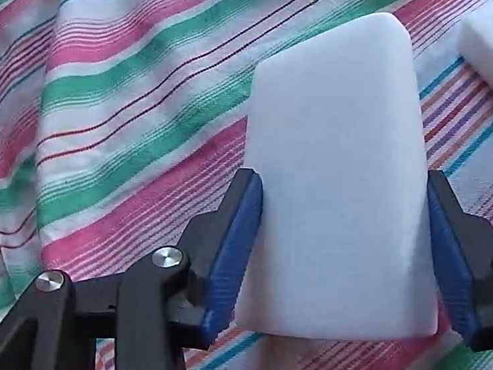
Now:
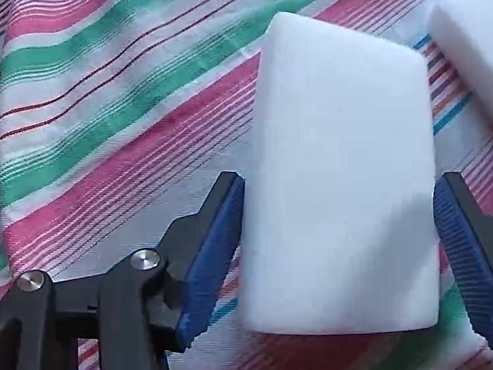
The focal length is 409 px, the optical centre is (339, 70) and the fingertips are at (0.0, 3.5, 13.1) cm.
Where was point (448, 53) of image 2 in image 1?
[480, 71]
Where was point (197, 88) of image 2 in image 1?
[239, 114]
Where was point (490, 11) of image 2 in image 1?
out of view
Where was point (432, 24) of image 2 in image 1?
[463, 43]
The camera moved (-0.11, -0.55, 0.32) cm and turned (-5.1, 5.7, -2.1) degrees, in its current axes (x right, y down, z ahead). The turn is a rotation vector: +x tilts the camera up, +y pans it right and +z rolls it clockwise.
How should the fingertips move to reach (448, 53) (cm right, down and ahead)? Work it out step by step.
Same point in image 1: (480, 71)
Lens distortion: small
Without the rotation = (480, 71) rotated by (5.1, -5.7, 2.1) degrees = (437, 39)
Disparity in y = 39 - 53 = -14 px
Pixels from centre = 39 - 70 = -31 px
Depth = (focal length * move down - pixels from centre * move ahead) / disparity = (409 * (-0.55) - (-31) * 0.32) / (-14) = (-224.95 - (-9.92)) / (-14) = -215.03 / (-14) = 15.4 cm
Right of the camera = (x - centre x) * depth / focal length = (448 - 339) * 15.4 / 409 = 4.1 cm
Down from the camera = (y - centre y) * depth / focal length = (53 - 70) * 15.4 / 409 = -0.6 cm
From the fingertips = (right, down, depth) - fingertips = (4.1, -0.6, 15.4) - (0.0, 3.5, 13.1) = (4.1, -4.1, 2.3) cm
Would the fingertips close on that exact spot? no
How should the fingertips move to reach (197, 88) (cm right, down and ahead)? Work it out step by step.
Same point in image 1: (239, 114)
Lens distortion: small
Without the rotation = (239, 114) rotated by (5.1, -5.7, 2.1) degrees = (194, 74)
Disparity in y = 74 - 88 = -14 px
Pixels from centre = 74 - 70 = 4 px
Depth = (focal length * move down - pixels from centre * move ahead) / disparity = (409 * (-0.55) - 4 * 0.32) / (-14) = (-224.95 - 1.28) / (-14) = -226.23 / (-14) = 16.2 cm
Right of the camera: about -5.8 cm
Down from the camera: about 0.7 cm
From the fingertips = (right, down, depth) - fingertips = (-5.8, 0.7, 16.2) - (0.0, 3.5, 13.1) = (-5.8, -2.8, 3.1) cm
Would the fingertips close on that exact spot? no
